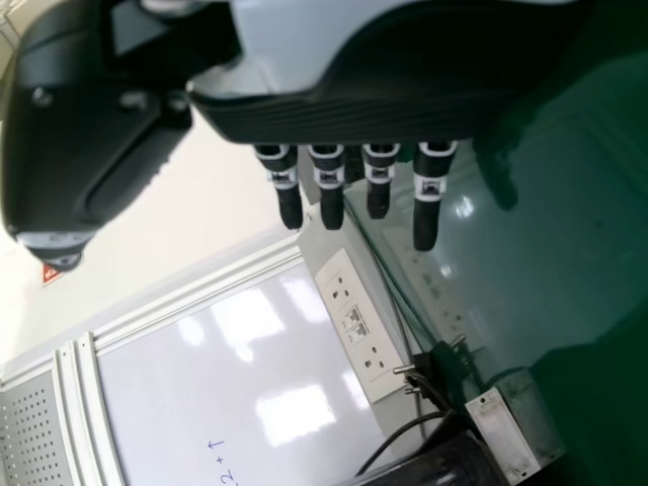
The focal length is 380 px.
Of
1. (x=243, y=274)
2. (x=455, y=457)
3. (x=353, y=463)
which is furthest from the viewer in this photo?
(x=243, y=274)

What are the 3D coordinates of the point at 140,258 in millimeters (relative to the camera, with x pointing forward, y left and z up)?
(276, 170, -17)

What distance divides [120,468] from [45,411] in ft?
0.278

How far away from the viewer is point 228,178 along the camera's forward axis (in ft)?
0.969

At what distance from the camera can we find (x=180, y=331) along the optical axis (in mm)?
249

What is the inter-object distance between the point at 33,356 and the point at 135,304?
0.119 metres

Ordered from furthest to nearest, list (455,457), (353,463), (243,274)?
(243,274) > (353,463) > (455,457)

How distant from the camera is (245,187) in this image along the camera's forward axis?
0.290m

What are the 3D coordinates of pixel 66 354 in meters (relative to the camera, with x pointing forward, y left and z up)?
(0.240, 0.226, -0.093)

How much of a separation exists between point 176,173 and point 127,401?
0.189 meters

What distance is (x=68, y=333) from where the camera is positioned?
252mm

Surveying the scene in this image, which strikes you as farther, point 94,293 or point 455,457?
point 94,293

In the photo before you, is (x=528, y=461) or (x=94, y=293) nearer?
(x=528, y=461)

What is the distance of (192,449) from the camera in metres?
0.216

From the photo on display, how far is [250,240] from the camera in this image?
0.887ft

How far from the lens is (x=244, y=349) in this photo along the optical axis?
23.9 centimetres

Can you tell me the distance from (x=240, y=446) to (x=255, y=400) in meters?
0.032

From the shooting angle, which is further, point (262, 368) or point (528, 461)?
point (262, 368)

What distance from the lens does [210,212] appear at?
28.5 centimetres

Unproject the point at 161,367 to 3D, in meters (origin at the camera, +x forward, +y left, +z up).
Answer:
(0.240, 0.135, -0.092)

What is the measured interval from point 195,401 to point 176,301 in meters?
0.074

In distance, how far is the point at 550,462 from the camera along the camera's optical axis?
9.8 centimetres

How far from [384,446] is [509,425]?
0.106m
